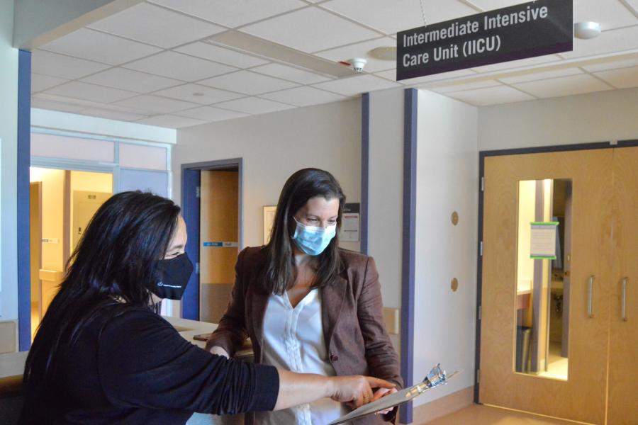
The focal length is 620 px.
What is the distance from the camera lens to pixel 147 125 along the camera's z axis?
6621mm

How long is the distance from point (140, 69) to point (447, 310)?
296 cm

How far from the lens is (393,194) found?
468 centimetres

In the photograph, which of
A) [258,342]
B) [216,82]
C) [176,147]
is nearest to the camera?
[258,342]

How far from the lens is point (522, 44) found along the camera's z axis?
7.45ft

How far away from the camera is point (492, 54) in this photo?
2332 mm

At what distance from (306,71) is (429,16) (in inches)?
51.2

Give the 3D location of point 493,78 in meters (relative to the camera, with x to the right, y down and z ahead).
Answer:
(1.20, -0.92, 4.26)

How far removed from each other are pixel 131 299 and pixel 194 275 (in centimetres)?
592

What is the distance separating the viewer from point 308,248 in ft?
6.12

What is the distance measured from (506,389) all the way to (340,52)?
10.1 feet

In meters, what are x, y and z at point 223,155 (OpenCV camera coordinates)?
(-0.98, -0.59, 6.36)

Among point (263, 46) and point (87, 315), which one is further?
point (263, 46)

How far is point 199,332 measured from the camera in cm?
252

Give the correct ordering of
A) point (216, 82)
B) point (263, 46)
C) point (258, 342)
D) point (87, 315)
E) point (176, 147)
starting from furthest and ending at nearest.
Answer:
1. point (176, 147)
2. point (216, 82)
3. point (263, 46)
4. point (258, 342)
5. point (87, 315)

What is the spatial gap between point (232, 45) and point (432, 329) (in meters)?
2.61

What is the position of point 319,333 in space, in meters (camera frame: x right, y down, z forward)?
(0.00, 0.34, 1.76)

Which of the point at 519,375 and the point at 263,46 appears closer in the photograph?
the point at 263,46

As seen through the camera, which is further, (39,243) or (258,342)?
(39,243)

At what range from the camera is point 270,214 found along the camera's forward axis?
581 cm

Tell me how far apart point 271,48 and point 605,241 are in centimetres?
281

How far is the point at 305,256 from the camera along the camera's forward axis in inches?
75.3

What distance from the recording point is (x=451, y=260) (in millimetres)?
4973
